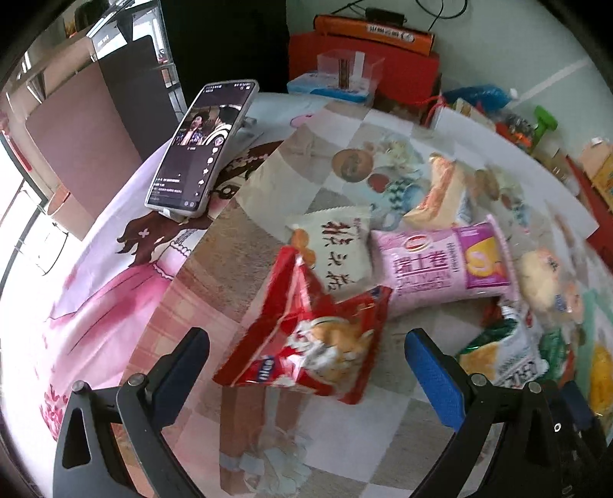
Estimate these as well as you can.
When the surface at column 310, row 257 and the surface at column 367, row 145 are compared by camera distance, the farther is the surface at column 367, row 145.
In the real scene, the surface at column 406, row 129 and the surface at column 170, row 440 are separated by 38.2 cm, point to point.
From the viewpoint of this photo, the surface at column 415, row 201 is 19.3 cm away.
The depth of the surface at column 406, row 129 is 24.4 cm.
Between the surface at column 215, row 439 and the surface at column 310, row 257, the distance is 13.4 cm.
As for the surface at column 143, row 223 and the surface at column 215, row 439, the farther away is the surface at column 143, row 223.
